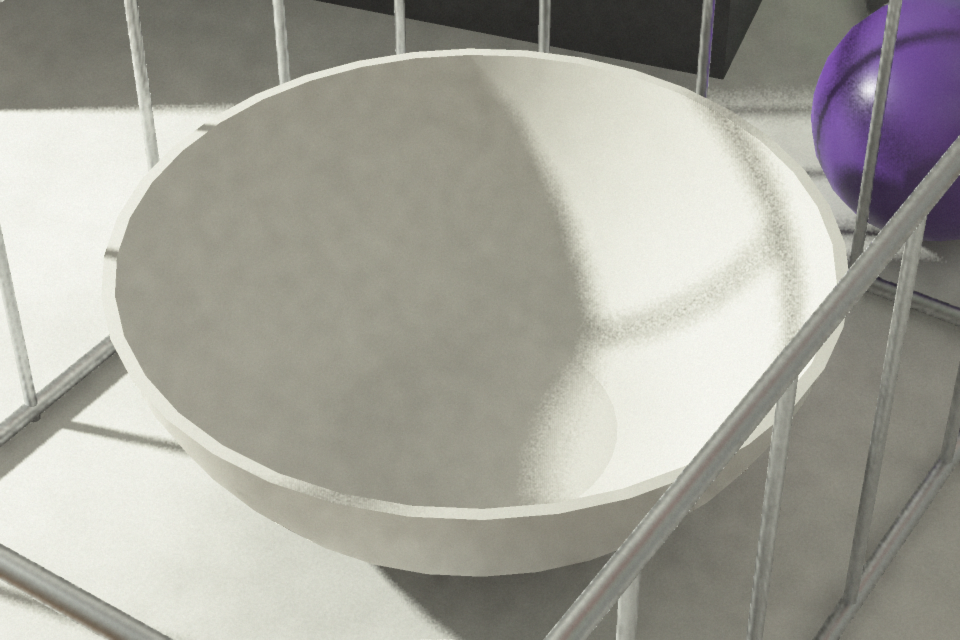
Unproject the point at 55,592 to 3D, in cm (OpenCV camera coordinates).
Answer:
(-6.3, 4.1, 28.9)

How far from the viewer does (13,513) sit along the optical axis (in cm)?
46.6

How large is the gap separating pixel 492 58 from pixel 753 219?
82 millimetres

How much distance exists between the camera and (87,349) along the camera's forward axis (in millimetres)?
511

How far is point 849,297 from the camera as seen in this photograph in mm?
341

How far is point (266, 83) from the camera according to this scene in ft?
1.986

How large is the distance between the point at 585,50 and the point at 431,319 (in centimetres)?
14.4

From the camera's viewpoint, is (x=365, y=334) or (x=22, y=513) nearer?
(x=22, y=513)

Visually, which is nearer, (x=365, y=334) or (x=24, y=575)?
(x=24, y=575)

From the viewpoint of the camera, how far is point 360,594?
1.462 ft

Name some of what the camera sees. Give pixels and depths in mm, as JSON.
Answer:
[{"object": "bowl", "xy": [466, 301], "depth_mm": 515}]

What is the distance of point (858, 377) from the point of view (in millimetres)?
501

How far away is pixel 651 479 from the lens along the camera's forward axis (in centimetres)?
39.0

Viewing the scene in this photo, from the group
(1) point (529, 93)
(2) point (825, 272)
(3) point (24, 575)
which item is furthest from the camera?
(1) point (529, 93)

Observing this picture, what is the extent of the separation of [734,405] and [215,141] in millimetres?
144

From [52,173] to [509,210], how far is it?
0.144 meters

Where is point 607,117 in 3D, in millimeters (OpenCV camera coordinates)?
(33, -53, 507)

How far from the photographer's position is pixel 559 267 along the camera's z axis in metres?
0.514
